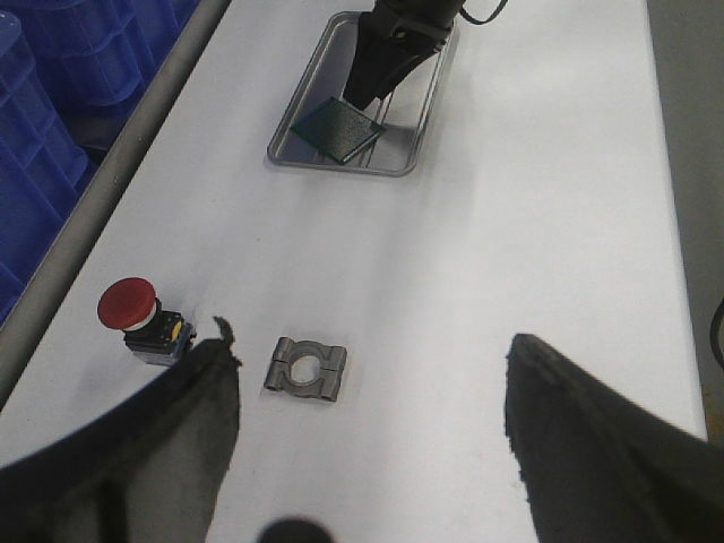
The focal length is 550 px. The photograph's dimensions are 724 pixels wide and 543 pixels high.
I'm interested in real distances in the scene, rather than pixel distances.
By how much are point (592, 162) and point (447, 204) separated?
0.423 ft

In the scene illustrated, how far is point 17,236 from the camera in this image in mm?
438

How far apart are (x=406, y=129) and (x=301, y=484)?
32.6cm

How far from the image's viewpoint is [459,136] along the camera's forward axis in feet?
1.697

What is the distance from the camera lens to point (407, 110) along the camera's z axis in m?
0.546

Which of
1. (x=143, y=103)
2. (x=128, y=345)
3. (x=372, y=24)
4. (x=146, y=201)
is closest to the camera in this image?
(x=128, y=345)

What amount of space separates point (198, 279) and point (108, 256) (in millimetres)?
95

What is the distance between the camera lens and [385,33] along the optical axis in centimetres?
43.5

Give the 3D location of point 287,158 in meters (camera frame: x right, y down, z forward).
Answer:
(-0.072, -0.084, 0.530)

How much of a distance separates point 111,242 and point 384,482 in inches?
12.68

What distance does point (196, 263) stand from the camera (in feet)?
1.566

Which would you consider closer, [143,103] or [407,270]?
[407,270]

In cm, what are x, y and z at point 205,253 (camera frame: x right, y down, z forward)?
(-13.7, 0.6, 48.2)

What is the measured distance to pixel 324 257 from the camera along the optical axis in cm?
46.1

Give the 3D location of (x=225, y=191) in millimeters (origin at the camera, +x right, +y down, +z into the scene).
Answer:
(-129, -51, 520)

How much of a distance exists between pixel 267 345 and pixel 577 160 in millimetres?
303

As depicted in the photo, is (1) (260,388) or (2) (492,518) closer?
(2) (492,518)

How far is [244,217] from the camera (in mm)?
499

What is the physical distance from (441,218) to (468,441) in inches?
7.21

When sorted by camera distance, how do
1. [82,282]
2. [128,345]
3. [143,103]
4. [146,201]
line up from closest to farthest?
[128,345], [82,282], [146,201], [143,103]

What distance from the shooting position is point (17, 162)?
0.417 m

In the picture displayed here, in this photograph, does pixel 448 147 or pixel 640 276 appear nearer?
pixel 640 276

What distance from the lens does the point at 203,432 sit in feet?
0.308
